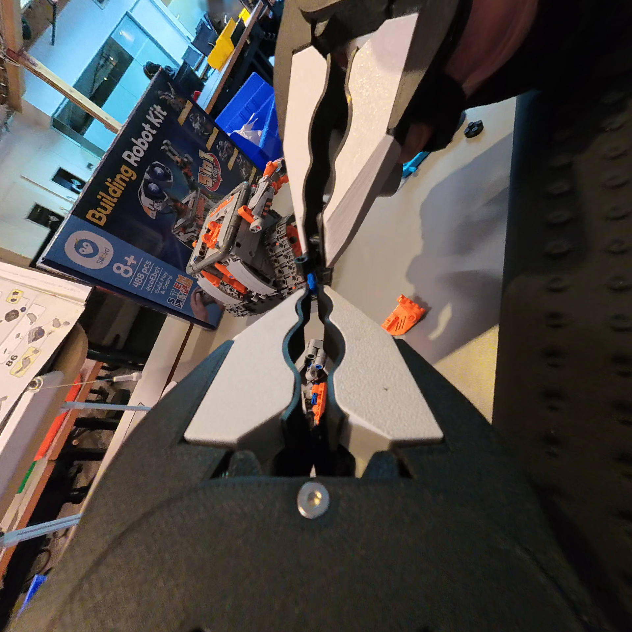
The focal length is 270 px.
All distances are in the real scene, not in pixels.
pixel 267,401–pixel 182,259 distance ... 398 millimeters
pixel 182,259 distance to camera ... 404 millimeters
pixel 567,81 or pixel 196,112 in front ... pixel 567,81
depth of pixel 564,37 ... 156 millimeters
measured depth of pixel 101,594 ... 39 millimeters
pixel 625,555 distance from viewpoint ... 104 millimeters
